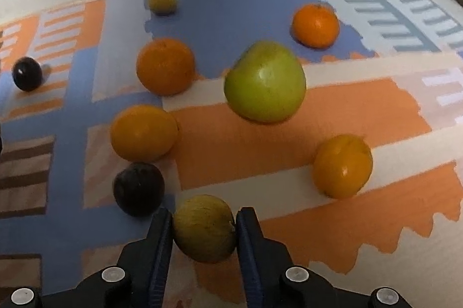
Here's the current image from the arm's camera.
Turned a quarter turn clockwise, would the dark fruit near column 139, row 188 sit above the green apple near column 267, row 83 in the picture?
yes
If a strip of tape covers one side edge of the picture far enough to hide the dark fruit near column 139, row 188 but not the green apple, which edge is it on: left or right?
left
Switching sharp focus from the green apple to the large yellow fruit near column 203, row 219, should the focus distance move farther or nearer?
nearer
Sweeping your gaze down the frame from its upper edge, which would you notice first, the green apple or the dark fruit near column 139, row 188?
the green apple
